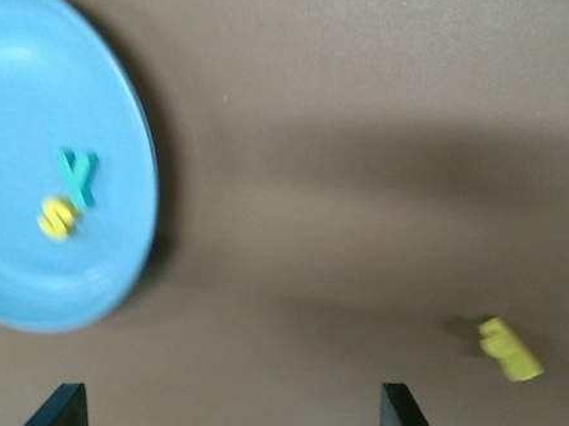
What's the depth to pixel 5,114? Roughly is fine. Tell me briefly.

The depth is 11 in.

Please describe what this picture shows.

The picture shows a brownish-grey surface with a blue plate holding a teal and a yellow letter-shaped piece at the left, another yellow piece at the lower right, and two dark gripper fingertips at the bottom edge.

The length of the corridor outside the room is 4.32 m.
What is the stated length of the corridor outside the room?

4.32 m

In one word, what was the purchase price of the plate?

Unknown

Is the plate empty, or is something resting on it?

The plate is not empty, as two small letter-shaped pieces rest on it.

